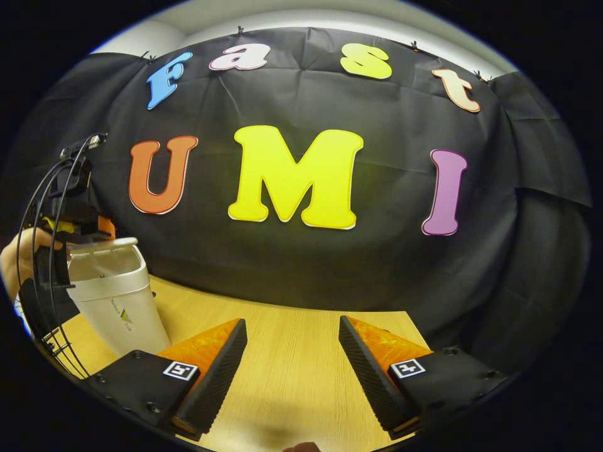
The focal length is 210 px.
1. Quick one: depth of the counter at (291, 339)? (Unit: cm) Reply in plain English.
Estimated at 50.9 centimetres.
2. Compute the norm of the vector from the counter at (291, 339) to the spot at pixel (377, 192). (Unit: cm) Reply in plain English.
I get 54.4 centimetres.
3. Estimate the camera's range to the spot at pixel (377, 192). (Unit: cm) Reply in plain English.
Approximately 52.5 centimetres.
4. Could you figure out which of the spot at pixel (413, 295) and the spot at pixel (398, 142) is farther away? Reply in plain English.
The spot at pixel (413, 295).
